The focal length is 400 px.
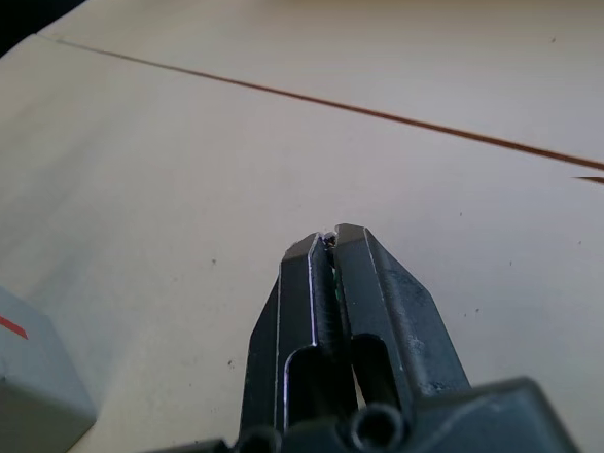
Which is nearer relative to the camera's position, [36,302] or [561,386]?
[561,386]

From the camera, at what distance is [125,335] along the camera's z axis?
14.0 cm

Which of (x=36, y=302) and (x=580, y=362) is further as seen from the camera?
(x=36, y=302)

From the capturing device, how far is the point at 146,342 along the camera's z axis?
135mm

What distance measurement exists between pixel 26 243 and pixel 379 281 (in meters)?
0.207

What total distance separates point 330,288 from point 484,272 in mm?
53

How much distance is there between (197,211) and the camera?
0.168 metres

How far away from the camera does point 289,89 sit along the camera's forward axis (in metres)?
0.202

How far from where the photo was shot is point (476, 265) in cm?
10.9

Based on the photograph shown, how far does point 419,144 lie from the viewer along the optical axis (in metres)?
0.146

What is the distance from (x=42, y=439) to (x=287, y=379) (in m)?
0.095

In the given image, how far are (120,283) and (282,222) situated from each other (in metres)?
0.070

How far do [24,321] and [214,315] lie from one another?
0.212ft

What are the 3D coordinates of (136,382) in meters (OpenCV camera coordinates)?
(-0.053, 0.050, 0.127)

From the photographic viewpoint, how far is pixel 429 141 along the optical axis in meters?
0.145

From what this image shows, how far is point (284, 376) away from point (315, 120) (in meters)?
0.135

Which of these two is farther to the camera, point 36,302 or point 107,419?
point 36,302

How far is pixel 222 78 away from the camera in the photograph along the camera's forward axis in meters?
0.238

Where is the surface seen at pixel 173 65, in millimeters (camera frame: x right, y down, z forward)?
(-90, -113, 281)

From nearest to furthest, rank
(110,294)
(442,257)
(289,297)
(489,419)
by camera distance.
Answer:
(489,419)
(289,297)
(442,257)
(110,294)

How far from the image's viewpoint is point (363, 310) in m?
0.065

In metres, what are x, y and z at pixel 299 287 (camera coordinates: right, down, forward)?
(0.000, 0.011, 0.074)

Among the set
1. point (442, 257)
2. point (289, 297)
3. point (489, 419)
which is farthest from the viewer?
point (442, 257)
